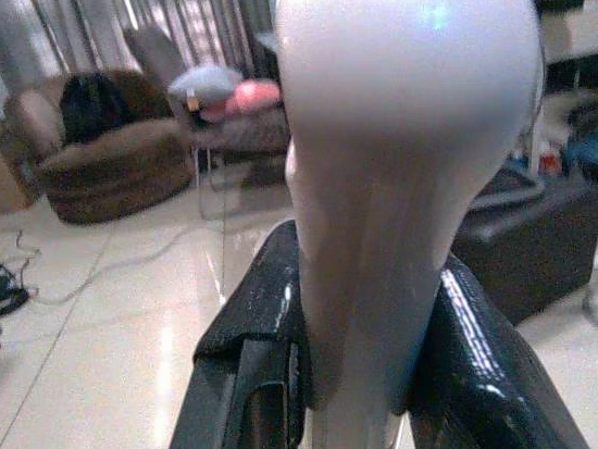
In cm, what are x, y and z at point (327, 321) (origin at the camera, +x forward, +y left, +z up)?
(6.1, -0.4, -1.3)

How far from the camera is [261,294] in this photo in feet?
0.217

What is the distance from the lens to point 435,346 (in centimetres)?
6.3

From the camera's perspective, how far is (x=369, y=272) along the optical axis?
0.179ft

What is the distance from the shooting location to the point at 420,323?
62mm

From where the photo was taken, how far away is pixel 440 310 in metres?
0.064

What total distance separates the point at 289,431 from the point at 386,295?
0.024m

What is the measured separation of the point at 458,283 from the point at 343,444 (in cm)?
3.6

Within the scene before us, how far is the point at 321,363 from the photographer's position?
67 mm

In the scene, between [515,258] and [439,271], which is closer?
[439,271]

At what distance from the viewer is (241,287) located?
0.069 metres

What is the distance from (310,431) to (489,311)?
0.040m

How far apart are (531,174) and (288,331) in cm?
109.8

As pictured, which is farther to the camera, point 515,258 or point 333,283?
point 515,258

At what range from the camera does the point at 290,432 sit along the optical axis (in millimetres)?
63

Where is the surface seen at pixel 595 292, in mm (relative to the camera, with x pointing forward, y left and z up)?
(1014, -703, -163)
